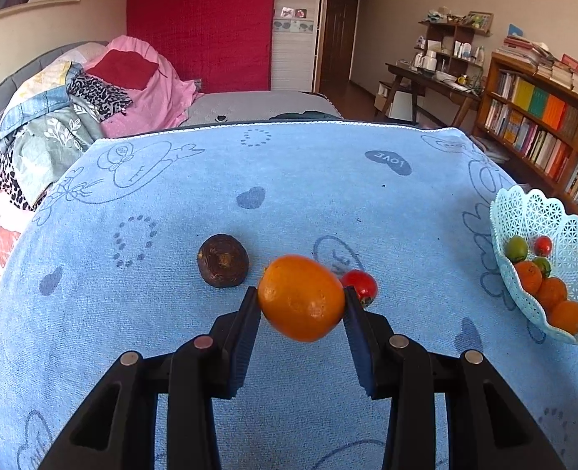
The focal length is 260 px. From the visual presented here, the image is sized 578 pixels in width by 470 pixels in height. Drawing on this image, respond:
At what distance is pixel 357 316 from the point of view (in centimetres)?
9.6

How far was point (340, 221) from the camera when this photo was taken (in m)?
0.252

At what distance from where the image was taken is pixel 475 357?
2.38 inches

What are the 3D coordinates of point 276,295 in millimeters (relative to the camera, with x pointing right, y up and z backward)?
(-5, -25, -106)

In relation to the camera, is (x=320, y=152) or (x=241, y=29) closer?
(x=320, y=152)

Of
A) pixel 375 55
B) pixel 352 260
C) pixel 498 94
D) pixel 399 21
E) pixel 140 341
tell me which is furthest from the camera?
pixel 375 55

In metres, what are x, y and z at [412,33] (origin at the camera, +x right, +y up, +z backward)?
(1.512, 2.529, -2.187)

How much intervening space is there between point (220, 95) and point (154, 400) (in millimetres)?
2217

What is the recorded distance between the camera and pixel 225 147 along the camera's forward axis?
35.7cm

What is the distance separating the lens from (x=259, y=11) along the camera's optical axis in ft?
6.488

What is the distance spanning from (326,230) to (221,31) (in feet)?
9.780

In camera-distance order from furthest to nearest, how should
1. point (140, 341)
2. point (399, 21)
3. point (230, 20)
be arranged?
point (399, 21)
point (230, 20)
point (140, 341)

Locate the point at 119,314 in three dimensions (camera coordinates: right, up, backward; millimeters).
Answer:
(-133, -62, -161)

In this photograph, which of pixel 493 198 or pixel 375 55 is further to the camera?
pixel 375 55

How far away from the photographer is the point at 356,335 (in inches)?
3.56

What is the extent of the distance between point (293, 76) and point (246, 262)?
10.828ft

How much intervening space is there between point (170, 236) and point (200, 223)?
0.106ft

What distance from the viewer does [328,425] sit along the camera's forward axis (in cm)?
12.3

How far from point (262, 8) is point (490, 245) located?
3046 millimetres

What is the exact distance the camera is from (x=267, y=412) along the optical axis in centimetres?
12.9

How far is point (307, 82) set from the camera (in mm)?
2904

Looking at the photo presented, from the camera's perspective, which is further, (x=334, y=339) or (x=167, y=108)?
(x=167, y=108)

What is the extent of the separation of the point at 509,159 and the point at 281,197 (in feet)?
6.068
